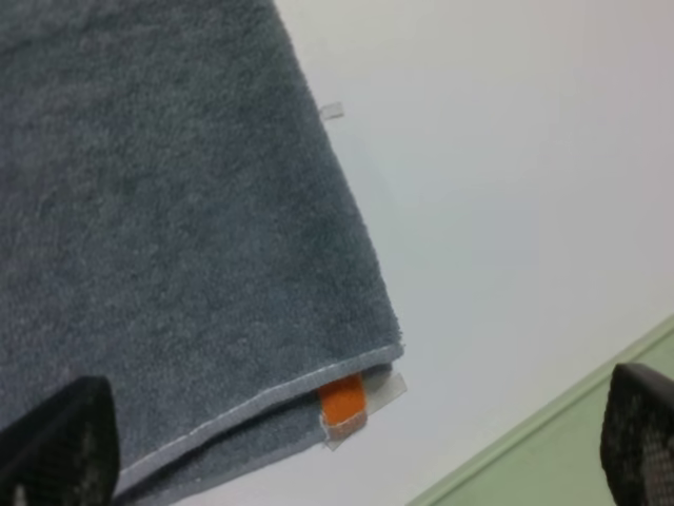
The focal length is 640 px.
Depth to the orange strip at pixel <342, 401>, please.
=> The camera is 9.5 inches from the orange strip at pixel <342, 401>.
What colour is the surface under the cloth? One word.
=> White
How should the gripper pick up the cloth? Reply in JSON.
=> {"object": "grey cloth", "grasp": "pinch the folded layers at an edge or corner", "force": "gentle but firm", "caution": "lift slowly so it doesn't unfold"}
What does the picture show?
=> A folded dark grey cloth with a small orange tag lies on a white surface beside a pale green area, with dark gripper fingers at the lower left and right edges.
Need the closer of pixel <506, 478> and pixel <243, 166> to the camera.
=> Pixel <243, 166> is in front.
How far does the camera sit from pixel <141, 330>?
=> Depth: 8.7 inches.
What's farther from the viewpoint: pixel <637, 168> or pixel <63, 79>?
=> Pixel <637, 168> lies farther out.
